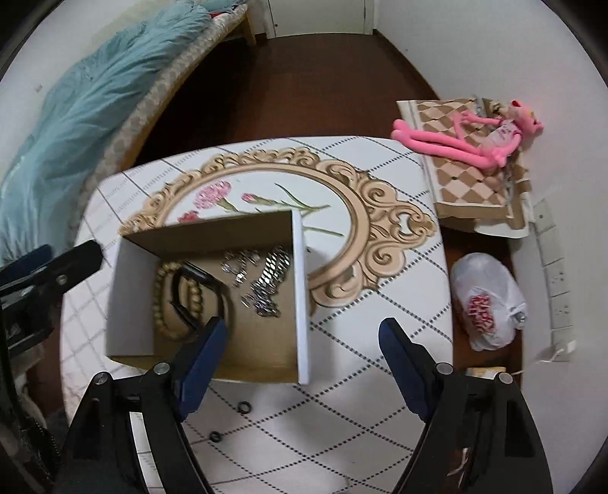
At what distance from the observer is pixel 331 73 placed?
1.05 metres

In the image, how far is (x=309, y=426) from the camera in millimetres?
174

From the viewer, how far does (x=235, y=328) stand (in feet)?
0.69

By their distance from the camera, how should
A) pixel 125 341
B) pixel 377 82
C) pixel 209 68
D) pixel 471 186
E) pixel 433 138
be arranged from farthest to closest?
pixel 209 68 → pixel 377 82 → pixel 433 138 → pixel 471 186 → pixel 125 341

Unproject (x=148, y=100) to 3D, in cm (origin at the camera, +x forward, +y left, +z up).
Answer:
(43.3, 43.0, 44.0)

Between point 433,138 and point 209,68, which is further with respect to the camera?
point 209,68

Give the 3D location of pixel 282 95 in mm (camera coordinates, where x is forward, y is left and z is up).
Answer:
(1002, 106, 849)

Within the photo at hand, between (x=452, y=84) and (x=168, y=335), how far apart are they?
1.26m

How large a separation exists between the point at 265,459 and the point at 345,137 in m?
0.38

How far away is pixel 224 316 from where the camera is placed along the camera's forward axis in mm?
204

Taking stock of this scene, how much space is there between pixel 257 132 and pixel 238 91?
467 millimetres

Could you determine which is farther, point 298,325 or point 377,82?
point 377,82

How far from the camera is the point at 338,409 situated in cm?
17.8

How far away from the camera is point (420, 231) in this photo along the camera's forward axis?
8.78 inches

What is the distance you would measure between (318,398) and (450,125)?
790 millimetres

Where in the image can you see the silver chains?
(262,281)

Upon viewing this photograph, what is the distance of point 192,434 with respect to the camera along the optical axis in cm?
17.6

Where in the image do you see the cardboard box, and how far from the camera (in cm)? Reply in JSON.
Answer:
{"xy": [129, 289], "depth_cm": 18.5}

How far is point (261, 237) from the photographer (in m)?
0.20
